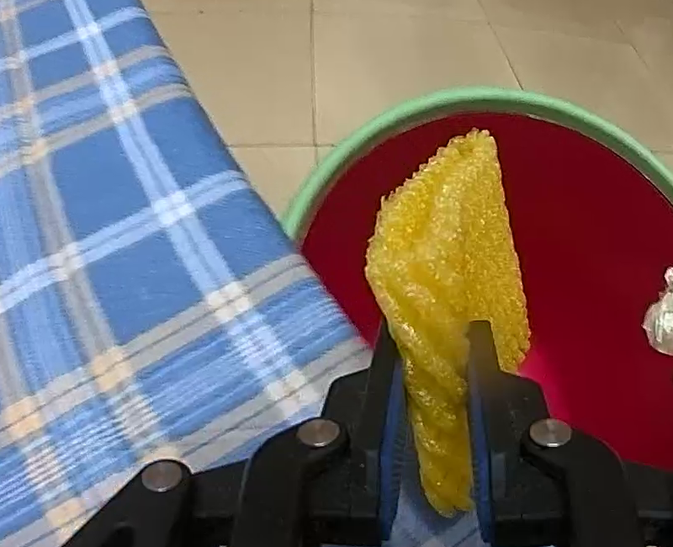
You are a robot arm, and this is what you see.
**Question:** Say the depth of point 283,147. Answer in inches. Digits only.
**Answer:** 38.1

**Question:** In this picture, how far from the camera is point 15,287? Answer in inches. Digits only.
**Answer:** 6.7

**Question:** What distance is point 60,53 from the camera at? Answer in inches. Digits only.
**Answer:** 9.5

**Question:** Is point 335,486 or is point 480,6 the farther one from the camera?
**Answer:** point 480,6

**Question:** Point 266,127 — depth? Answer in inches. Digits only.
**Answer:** 39.1

